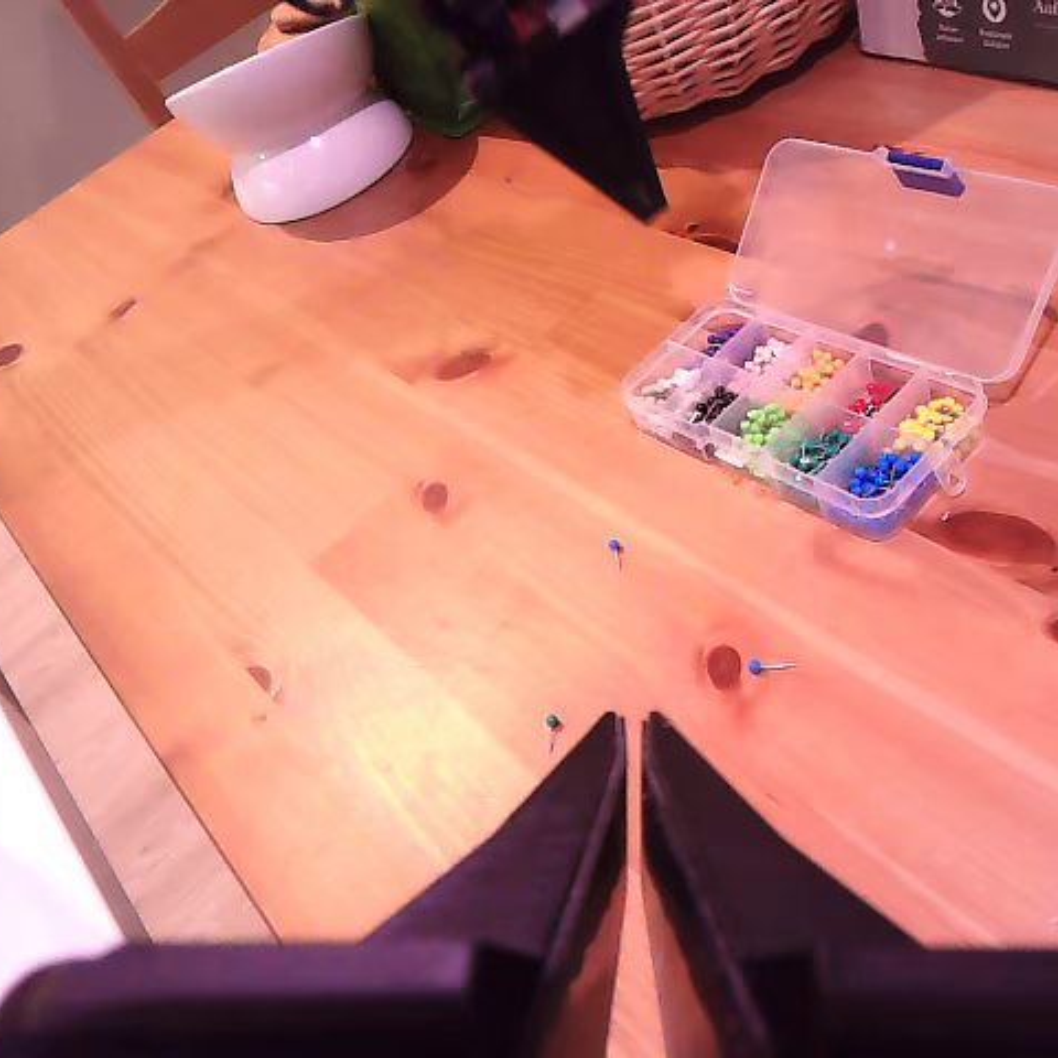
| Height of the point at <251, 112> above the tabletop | 7.1 centimetres. |
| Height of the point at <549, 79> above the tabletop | 13.8 centimetres. |
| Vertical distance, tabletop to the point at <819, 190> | 4.2 centimetres. |
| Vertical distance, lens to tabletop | 26.2 centimetres. |
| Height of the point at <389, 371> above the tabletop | 0.0 centimetres. |
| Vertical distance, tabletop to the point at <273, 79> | 8.3 centimetres. |
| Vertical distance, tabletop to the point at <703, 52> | 4.1 centimetres. |
